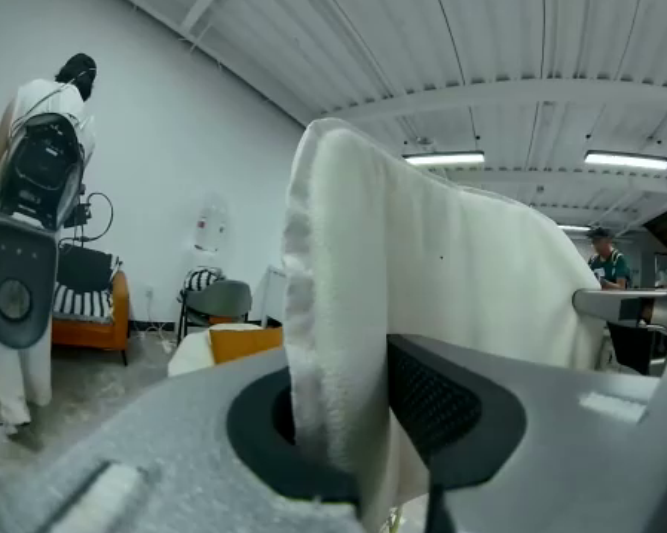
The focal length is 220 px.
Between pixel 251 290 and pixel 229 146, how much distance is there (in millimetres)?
1626

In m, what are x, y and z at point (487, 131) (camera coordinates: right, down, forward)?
(1.789, -1.547, 1.921)

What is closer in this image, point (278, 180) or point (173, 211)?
point (173, 211)

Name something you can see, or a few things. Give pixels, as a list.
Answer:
- cushion [363,284]

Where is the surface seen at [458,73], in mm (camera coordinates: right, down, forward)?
(1061, -1681, 1316)

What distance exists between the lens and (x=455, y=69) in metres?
1.279

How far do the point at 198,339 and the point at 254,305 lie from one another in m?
1.403

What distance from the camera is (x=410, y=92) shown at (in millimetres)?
1752

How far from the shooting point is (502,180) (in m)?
2.666

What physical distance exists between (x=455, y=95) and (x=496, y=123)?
2.489 feet

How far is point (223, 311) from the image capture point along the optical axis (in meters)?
1.494

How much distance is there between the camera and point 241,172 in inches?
88.36

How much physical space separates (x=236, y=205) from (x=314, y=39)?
1.811 meters

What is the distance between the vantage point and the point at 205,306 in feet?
4.728

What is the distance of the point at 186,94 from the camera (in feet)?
5.137

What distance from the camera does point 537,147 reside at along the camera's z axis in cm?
182.2

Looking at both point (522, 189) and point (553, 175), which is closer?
point (553, 175)

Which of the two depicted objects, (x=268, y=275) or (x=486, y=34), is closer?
(x=486, y=34)
